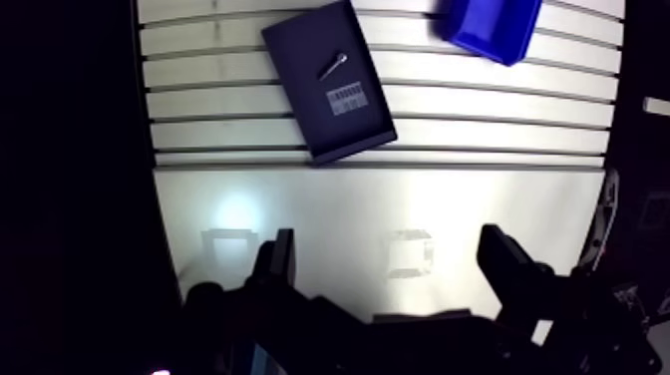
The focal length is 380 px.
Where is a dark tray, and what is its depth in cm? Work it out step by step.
Pixel: (338, 103)
Opposite edges: (288, 99), (374, 67)
Span in the image = sqrt((374 - 288)**2 + (99 - 67)**2) = 92 px
Actual span ~ 12.8 cm
Depth = focal length * actual span / span in the image = 380 * 12.8 / 92 = 52.9 cm
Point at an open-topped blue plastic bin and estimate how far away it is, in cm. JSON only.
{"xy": [487, 26], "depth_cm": 48.5}
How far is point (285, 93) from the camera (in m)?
0.506
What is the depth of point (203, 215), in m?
0.606
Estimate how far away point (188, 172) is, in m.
0.574
